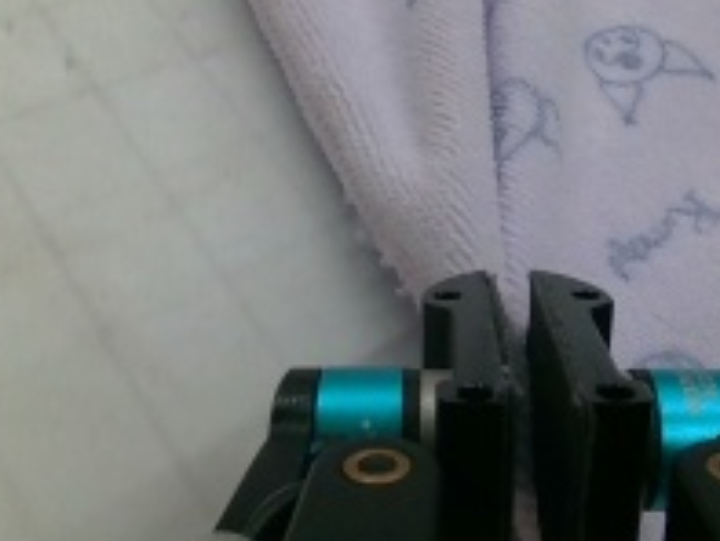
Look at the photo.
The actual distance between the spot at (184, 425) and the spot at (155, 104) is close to 6.3 centimeters.
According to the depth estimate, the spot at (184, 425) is 11.4 centimeters from the camera.
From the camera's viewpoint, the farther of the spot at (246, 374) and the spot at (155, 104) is the spot at (155, 104).
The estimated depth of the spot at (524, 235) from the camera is 12.2 centimeters.
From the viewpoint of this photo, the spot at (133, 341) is 12.1 centimeters away.
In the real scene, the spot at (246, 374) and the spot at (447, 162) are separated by 4.4 centimeters, point to point.
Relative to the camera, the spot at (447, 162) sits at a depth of 12.0 centimeters.
